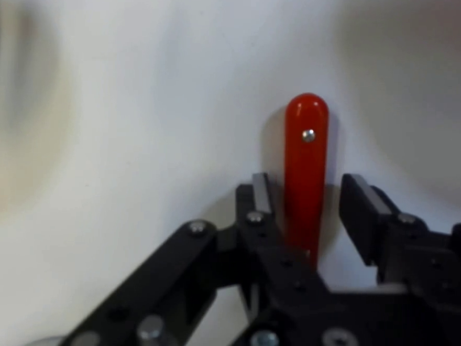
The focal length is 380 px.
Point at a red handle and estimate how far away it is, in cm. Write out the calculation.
Pixel: (307, 111)
Endpoints: (285, 179), (324, 180)
Size in the image = √((324 - 285)² + (180 - 179)²) = 39 px
True size ≈ 1.7 cm
Depth = focal length × true size / size in the image = 380 × 1.7 / 39 = 16.6 cm
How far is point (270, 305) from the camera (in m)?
0.089
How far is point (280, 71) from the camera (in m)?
0.166
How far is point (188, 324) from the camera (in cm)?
11.2
